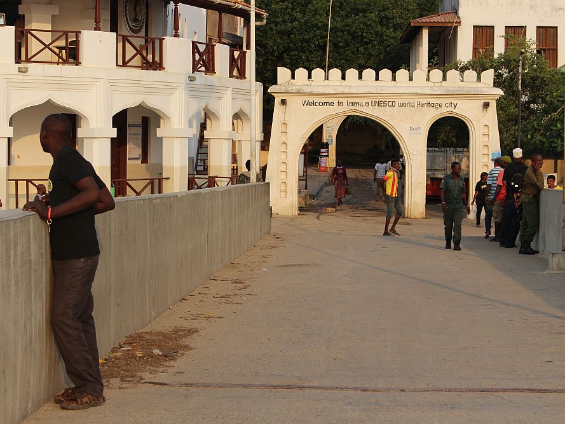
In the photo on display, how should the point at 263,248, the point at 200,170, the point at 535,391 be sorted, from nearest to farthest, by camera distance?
the point at 535,391
the point at 263,248
the point at 200,170

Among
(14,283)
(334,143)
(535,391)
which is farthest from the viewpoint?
(334,143)

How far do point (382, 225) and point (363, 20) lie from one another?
100 feet

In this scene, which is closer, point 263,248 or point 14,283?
point 14,283

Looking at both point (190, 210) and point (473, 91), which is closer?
point (190, 210)

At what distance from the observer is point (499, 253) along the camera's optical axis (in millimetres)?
17989

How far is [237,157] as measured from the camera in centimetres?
3639

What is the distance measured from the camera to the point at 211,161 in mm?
29571

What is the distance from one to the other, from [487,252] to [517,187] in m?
1.62

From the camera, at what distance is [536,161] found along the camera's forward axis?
17.2 m

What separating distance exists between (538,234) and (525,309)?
7.33m

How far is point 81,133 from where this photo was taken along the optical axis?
24759 mm

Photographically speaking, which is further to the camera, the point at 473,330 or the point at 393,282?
the point at 393,282

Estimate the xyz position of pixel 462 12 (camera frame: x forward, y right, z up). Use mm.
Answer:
(43977, 8681, 9599)

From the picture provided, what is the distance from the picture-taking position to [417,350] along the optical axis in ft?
27.3

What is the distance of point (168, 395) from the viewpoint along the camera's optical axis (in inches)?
260

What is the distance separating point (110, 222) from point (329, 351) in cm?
228

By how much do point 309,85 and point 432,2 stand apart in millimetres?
34192

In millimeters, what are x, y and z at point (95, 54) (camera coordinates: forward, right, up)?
(24630, -5030, 4229)

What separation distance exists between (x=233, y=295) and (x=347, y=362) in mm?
4267

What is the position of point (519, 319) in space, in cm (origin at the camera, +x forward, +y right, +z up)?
(1015, 263, -119)

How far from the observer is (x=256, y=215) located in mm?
19475

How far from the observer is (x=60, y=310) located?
6.07 m
